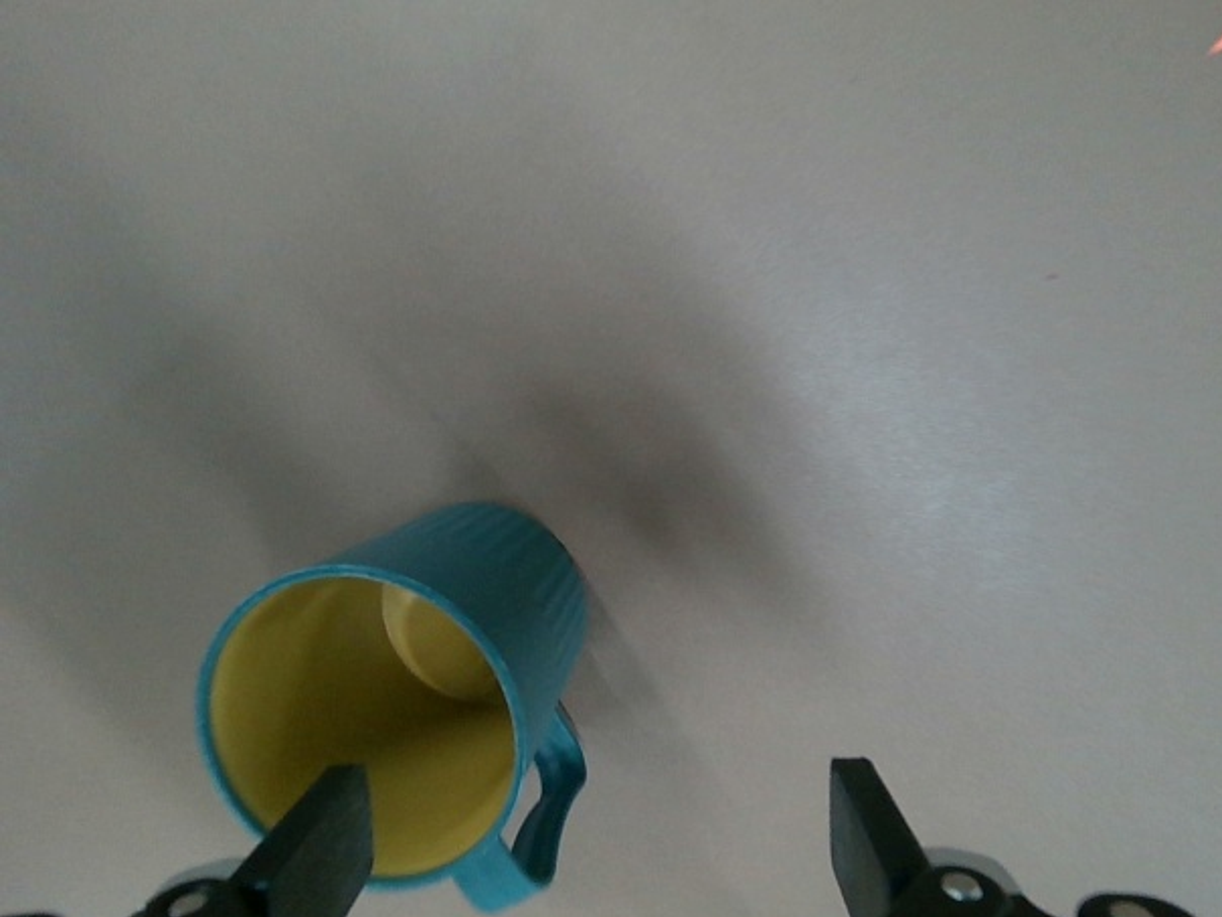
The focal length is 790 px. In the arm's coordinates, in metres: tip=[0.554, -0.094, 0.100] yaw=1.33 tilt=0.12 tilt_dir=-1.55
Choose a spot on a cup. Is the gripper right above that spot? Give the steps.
Cup: pixel (407, 671)
Spot straight below the gripper: (651, 622)
Offset right in the image ≈ -0.086 m
Offset up in the image ≈ -0.019 m
Image right, in the arm's axes = (cos(yaw), sin(yaw)) = (cos(1.33), sin(1.33)) = (0.238, 0.971)
Image up, in the arm's axes = (-sin(yaw), cos(yaw)) = (-0.971, 0.238)
Move = offset right × image right + offset up × image up = -0.086 × (0.238, 0.971) + (-0.019) × (-0.971, 0.238) = (-0.002, -0.088) m
Target = tip + move = (0.554, -0.094) + (-0.002, -0.088) = (0.552, -0.182) m
Distance to move = √((-0.002)² + (-0.088)²) = 0.088 m
Lined up (within 0.02 m)? 0.088 ≥ 0.02, so no
